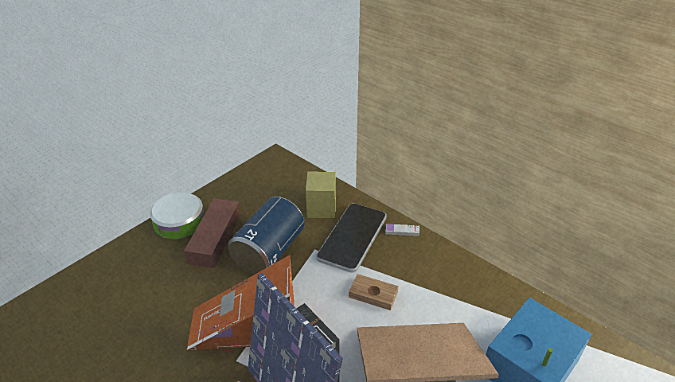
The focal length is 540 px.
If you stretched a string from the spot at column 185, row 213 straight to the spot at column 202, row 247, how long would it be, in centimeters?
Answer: 8.3
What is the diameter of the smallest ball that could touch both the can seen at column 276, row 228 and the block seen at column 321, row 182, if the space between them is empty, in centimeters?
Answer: 4.0
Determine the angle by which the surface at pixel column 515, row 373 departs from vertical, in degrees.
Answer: 0
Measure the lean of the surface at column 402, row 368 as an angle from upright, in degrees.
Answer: 59
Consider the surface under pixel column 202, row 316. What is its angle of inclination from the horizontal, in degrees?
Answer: 35
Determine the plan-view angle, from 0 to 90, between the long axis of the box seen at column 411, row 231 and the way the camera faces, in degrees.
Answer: 85
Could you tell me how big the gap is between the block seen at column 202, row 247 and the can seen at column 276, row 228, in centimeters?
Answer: 2.4
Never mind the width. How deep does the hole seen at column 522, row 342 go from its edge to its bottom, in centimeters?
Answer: 0.5
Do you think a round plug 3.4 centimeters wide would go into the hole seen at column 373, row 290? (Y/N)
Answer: N
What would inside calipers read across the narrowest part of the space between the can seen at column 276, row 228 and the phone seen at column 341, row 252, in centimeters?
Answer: 4.0
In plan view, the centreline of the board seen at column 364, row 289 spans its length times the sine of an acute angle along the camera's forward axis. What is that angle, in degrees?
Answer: 22
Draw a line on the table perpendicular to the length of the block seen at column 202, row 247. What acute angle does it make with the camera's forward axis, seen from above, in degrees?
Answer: 79
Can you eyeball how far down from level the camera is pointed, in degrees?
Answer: 40
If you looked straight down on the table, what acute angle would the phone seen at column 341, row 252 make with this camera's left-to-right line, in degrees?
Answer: 66
